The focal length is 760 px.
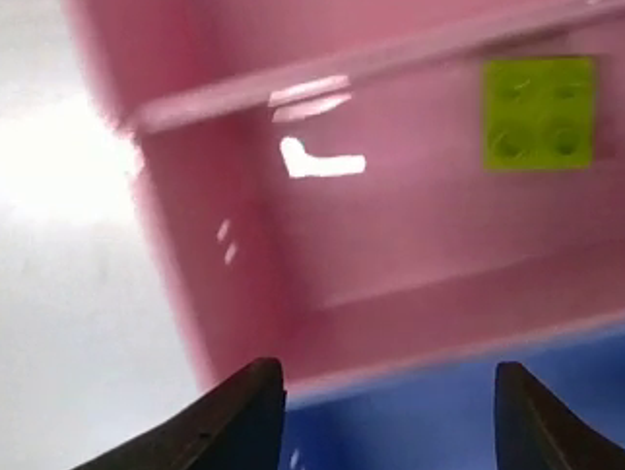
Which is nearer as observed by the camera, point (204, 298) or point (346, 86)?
point (204, 298)

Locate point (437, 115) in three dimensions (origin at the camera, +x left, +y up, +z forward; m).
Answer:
(-0.040, 0.037, 0.240)

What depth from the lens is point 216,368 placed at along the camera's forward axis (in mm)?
194

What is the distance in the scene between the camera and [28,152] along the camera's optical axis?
26.7 centimetres

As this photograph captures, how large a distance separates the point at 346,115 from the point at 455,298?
6.8cm

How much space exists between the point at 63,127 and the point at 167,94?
68mm

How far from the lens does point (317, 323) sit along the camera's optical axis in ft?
0.800

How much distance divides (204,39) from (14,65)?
0.066 metres

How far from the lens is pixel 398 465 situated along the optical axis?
0.872 ft

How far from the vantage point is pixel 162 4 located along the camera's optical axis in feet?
0.730

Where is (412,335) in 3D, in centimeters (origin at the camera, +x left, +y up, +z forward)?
(-2.7, -2.7, 20.5)

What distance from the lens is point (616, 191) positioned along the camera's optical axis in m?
0.234

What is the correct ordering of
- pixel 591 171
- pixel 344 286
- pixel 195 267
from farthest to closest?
pixel 344 286
pixel 591 171
pixel 195 267

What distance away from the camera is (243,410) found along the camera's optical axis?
0.388 feet

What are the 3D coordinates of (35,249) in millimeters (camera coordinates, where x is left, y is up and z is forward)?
(93, -5, 273)

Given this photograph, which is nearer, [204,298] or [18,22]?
[204,298]

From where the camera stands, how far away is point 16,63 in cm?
26.2

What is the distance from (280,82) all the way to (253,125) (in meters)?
0.069

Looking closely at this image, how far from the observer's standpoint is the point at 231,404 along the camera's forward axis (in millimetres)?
117

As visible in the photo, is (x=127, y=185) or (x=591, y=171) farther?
(x=127, y=185)

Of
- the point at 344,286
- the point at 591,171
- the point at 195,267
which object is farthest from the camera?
the point at 344,286

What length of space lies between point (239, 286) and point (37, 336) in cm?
9.8
